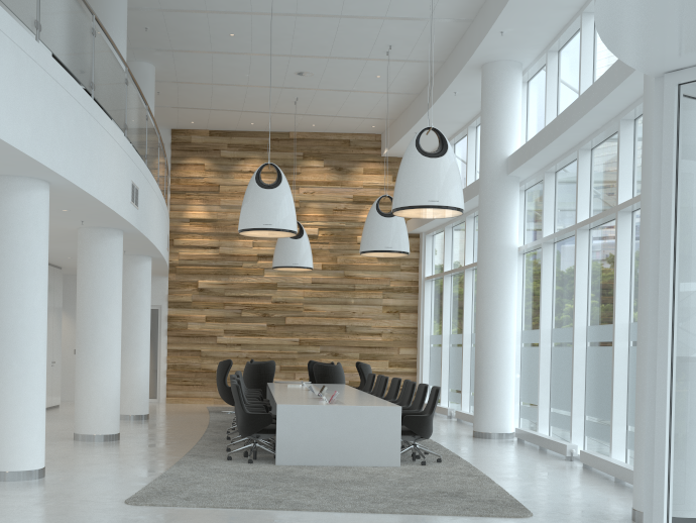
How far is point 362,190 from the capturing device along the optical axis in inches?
878

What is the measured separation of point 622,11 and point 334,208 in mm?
17594

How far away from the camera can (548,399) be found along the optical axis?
45.6 ft

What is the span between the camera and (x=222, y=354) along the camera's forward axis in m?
21.6

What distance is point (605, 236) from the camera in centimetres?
1188

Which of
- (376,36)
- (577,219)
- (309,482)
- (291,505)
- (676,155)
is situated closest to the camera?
(676,155)

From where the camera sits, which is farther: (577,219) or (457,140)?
(457,140)

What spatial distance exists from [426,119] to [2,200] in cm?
1136

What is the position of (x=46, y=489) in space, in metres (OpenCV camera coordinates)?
(-2.91, 2.18, 8.32)

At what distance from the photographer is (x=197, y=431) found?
47.5 ft

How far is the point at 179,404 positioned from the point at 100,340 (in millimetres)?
8819

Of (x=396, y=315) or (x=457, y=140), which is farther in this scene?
(x=396, y=315)

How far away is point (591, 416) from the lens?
1203 centimetres

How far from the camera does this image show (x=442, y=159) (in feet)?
35.6

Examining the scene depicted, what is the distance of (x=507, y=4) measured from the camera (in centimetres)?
1279

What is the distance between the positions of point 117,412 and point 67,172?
15.8ft

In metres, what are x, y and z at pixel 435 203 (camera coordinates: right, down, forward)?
(1.02, -0.67, 10.70)

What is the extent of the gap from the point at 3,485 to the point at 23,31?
427cm

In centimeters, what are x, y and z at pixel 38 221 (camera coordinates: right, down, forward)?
(-318, -41, 914)

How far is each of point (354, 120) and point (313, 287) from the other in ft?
13.3

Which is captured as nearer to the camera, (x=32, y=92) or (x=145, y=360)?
(x=32, y=92)

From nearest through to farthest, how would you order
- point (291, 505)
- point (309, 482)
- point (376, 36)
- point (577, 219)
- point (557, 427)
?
point (291, 505) → point (309, 482) → point (577, 219) → point (557, 427) → point (376, 36)

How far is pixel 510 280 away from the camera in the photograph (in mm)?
14817
